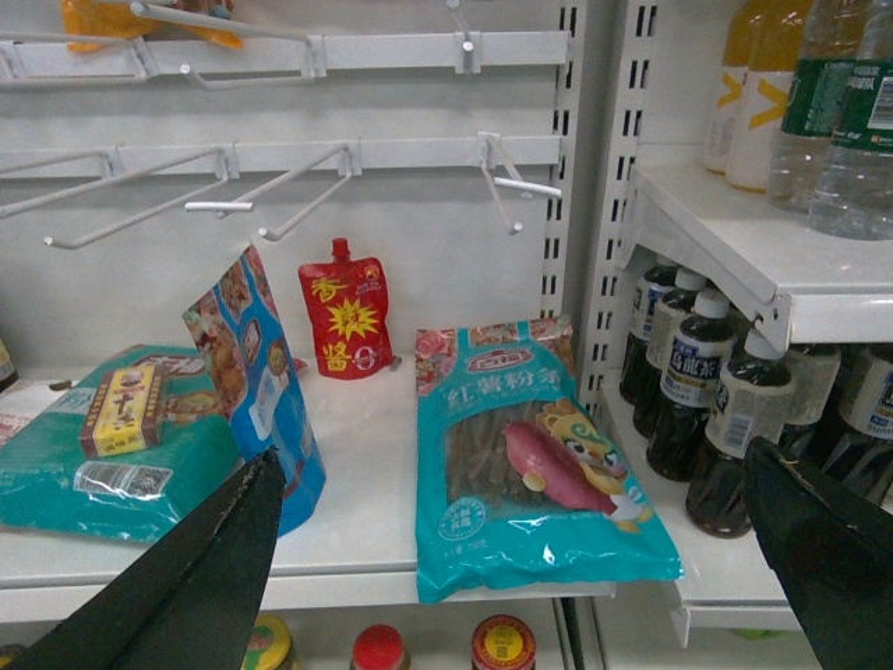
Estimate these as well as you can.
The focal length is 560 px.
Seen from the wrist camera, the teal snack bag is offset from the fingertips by 6.4 cm to the right.
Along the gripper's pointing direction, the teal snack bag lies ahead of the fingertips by 30.1 cm.
